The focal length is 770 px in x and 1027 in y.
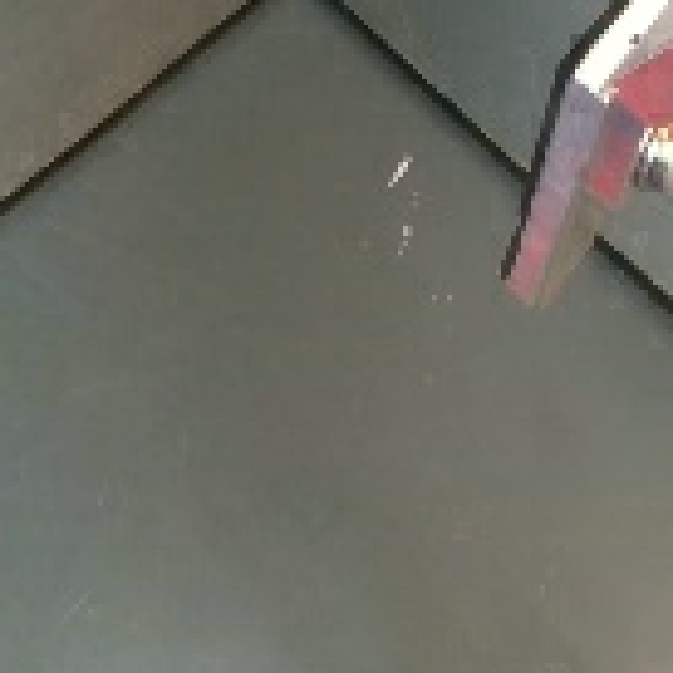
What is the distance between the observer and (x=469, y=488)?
1.012 ft

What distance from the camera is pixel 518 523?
0.304 meters

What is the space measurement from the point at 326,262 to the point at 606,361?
125 millimetres

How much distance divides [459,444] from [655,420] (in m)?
0.083

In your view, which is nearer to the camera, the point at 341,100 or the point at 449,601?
the point at 449,601

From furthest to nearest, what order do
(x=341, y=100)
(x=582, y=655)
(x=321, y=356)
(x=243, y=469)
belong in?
(x=341, y=100)
(x=321, y=356)
(x=243, y=469)
(x=582, y=655)

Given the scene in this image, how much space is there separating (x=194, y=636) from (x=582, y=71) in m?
0.224

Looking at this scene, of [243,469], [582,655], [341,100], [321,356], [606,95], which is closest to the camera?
[606,95]

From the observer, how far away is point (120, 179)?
1.200ft

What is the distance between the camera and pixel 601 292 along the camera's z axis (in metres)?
0.347

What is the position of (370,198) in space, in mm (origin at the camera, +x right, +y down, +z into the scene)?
(16, -50, 365)

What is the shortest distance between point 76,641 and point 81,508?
0.124ft

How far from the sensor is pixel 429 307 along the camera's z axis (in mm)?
342

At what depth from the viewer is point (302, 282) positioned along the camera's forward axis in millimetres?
345

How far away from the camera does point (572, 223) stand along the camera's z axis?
4.92 inches

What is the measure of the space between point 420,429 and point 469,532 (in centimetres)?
3.6

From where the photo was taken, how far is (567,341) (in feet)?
1.103

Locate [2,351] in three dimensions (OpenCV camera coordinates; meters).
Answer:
(-0.143, 0.005, 0.327)

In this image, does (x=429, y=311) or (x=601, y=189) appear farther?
(x=429, y=311)

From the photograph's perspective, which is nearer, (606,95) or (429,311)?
(606,95)

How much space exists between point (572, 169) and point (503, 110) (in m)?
0.268

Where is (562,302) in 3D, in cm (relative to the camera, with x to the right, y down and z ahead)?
(10.0, -1.2, 34.4)

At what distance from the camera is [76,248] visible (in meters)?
0.350
